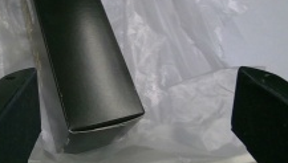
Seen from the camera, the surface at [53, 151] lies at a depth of 18.5 centimetres.
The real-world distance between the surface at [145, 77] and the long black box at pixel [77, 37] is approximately 7.2 centimetres.
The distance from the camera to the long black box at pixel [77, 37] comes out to 18.0 centimetres.
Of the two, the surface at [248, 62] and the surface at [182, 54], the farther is the surface at [248, 62].
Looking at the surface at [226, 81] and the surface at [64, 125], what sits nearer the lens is the surface at [64, 125].
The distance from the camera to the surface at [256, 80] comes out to 9.2 centimetres.
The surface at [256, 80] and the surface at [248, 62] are 23.7 centimetres apart.
